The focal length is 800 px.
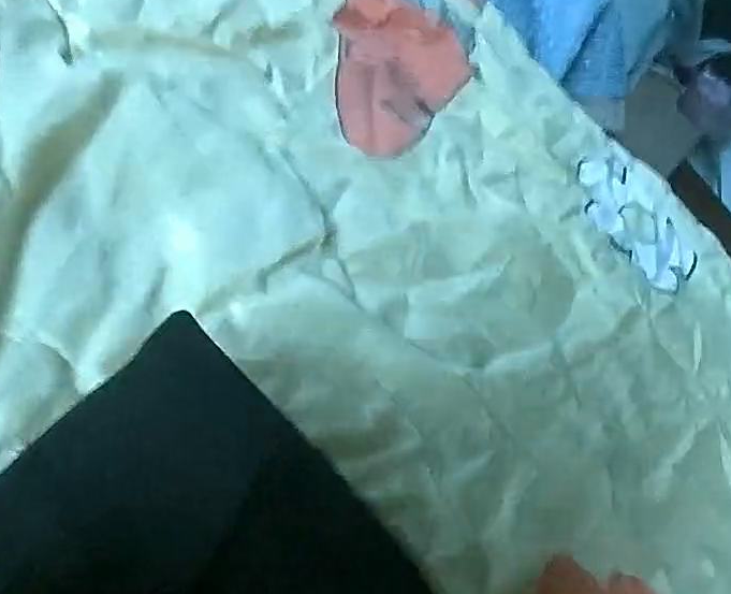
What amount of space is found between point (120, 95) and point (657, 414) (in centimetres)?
28.1

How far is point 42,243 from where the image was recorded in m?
0.226

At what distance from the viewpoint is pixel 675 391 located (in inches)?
15.51

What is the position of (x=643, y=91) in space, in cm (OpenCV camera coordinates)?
(66.7, -51.7, 183.1)

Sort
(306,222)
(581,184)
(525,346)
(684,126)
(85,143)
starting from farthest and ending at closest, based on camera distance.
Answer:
(684,126), (581,184), (525,346), (306,222), (85,143)

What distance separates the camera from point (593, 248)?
0.425 meters

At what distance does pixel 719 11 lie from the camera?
1.827m

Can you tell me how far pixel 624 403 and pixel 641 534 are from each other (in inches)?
2.69

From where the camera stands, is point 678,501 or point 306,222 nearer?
point 306,222

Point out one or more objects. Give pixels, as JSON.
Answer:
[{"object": "black pants", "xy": [175, 533]}]

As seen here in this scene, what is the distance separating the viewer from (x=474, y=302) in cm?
33.2

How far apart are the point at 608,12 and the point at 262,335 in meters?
0.699

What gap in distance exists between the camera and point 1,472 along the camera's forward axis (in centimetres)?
18.0

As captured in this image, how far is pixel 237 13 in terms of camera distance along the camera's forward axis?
0.355 metres

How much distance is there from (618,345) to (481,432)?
0.421ft

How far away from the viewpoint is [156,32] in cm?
31.3

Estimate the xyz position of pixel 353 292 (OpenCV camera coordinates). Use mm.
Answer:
(-4, -2, 292)

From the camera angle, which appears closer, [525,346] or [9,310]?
[9,310]
